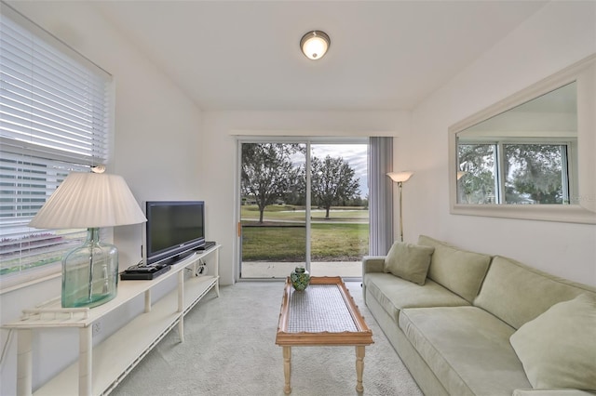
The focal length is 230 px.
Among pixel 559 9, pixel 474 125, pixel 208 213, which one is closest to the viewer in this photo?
pixel 559 9

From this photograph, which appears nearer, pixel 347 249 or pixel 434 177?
pixel 434 177

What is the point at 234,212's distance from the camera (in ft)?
11.6

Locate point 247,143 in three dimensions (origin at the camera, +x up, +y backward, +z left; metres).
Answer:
(0.86, -3.62, 0.81)

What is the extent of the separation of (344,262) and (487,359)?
8.35 ft

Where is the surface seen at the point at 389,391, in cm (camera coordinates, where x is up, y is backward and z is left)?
(-128, -150, -60)

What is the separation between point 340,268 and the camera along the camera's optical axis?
369cm

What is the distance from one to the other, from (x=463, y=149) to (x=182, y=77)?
10.5 ft

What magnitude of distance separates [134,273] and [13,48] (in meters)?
1.48

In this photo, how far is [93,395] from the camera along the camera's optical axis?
3.86 ft

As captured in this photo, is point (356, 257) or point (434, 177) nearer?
point (434, 177)

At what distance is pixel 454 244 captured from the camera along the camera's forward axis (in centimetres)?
258

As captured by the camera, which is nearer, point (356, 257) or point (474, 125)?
point (474, 125)

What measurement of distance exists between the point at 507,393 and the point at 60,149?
2.73 meters

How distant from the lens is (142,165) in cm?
215

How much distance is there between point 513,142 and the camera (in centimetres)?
186

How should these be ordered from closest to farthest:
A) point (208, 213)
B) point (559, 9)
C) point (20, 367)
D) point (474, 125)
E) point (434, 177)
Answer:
point (20, 367)
point (559, 9)
point (474, 125)
point (434, 177)
point (208, 213)

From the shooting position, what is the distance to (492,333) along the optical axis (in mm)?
1399

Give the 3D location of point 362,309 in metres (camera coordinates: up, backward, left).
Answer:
(-1.28, -2.63, -0.75)

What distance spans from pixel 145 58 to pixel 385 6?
2181 mm

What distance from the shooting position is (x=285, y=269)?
3.63m

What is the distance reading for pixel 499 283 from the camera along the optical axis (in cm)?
165

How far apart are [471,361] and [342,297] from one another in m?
1.00
